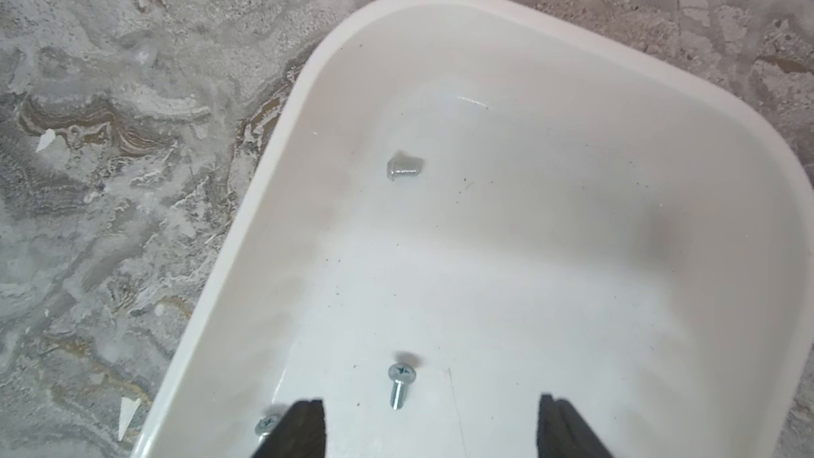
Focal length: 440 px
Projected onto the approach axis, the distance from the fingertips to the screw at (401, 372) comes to 72 millimeters.
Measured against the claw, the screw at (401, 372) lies left.
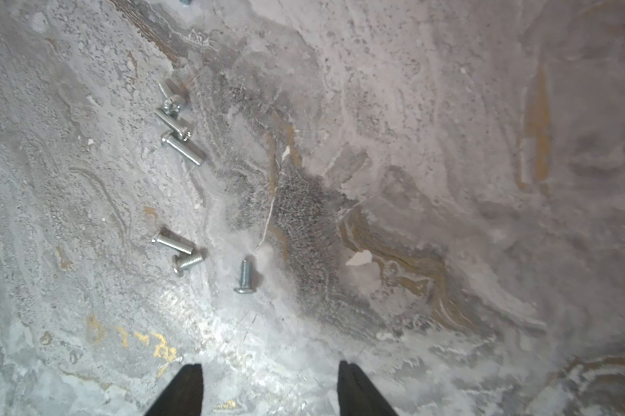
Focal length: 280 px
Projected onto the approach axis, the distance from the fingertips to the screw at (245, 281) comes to 51 millimeters.
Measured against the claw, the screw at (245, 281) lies left.
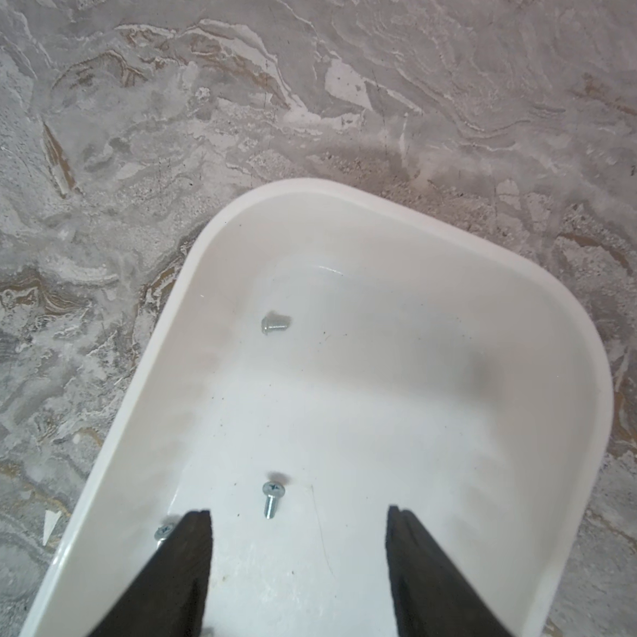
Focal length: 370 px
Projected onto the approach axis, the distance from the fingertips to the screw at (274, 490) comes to 72 millimeters.
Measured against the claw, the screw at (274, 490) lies left.
